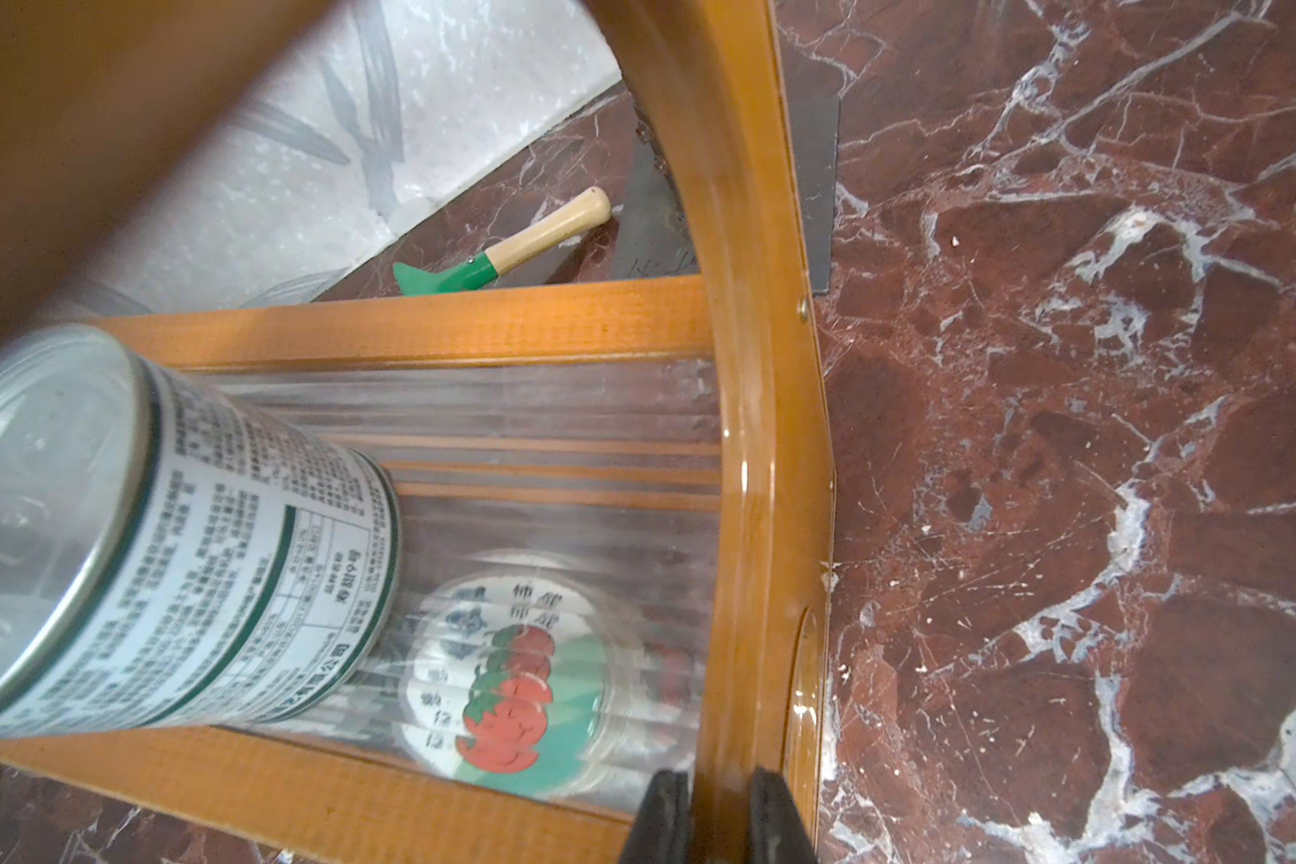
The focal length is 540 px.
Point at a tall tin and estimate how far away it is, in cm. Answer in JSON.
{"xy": [180, 537], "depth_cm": 9.9}
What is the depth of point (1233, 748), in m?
0.212
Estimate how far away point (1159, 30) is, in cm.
31.9
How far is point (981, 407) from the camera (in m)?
0.278
